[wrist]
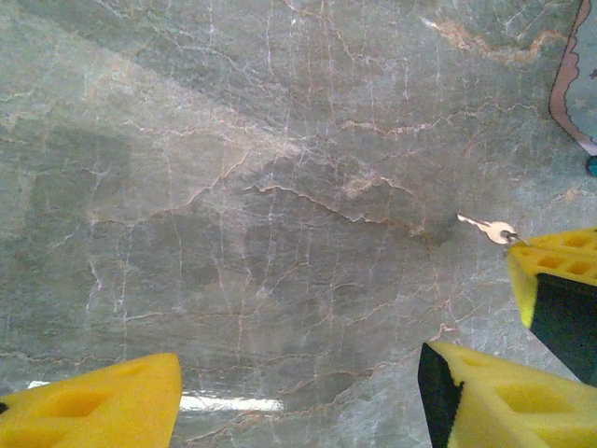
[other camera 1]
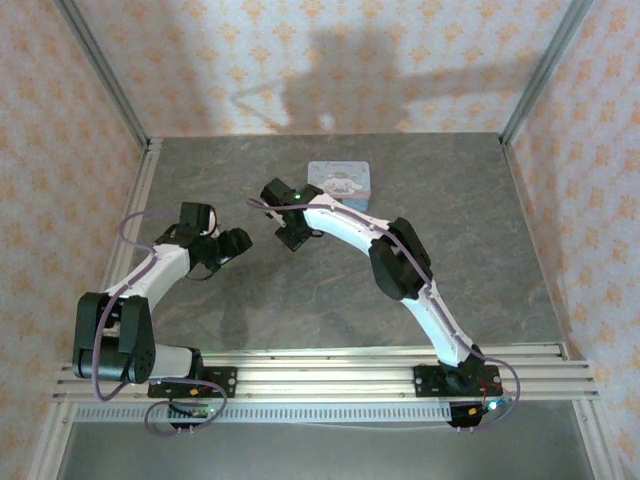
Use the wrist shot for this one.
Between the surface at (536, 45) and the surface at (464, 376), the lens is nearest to the surface at (464, 376).
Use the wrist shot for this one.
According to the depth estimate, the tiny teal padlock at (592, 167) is 27.1 cm from the camera.
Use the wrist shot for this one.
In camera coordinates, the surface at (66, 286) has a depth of 11.9 cm.
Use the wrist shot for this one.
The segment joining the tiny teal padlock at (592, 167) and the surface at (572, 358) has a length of 17.9 cm.
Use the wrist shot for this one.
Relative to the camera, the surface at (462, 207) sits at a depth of 21.0 cm.
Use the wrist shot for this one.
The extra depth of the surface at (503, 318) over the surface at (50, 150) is 13.8 cm.
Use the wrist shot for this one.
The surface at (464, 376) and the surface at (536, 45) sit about 23.6 cm from each other.
